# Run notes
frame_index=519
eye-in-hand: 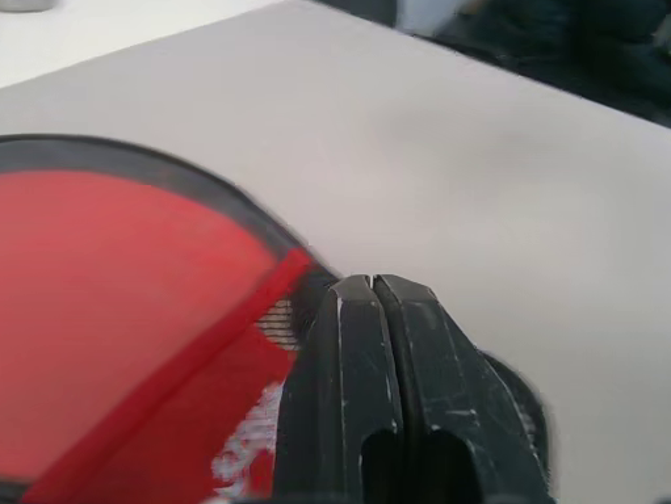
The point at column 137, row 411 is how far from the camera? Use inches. 5.9in
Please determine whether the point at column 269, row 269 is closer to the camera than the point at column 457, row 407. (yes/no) No
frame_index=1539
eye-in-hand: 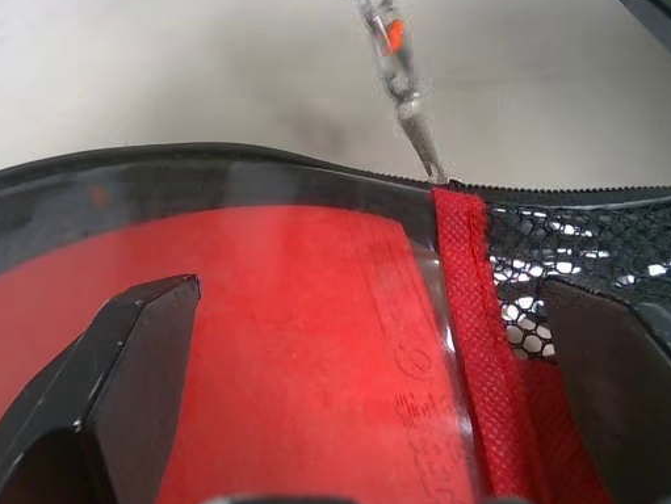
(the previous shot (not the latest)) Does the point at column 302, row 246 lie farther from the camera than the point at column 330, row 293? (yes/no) Yes
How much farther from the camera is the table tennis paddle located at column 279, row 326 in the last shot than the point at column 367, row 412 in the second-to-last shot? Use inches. 2.0in
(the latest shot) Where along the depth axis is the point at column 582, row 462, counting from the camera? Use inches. 3.7in
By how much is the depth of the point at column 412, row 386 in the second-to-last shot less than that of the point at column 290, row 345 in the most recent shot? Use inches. 1.8in
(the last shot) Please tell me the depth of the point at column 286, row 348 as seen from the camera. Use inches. 4.3in
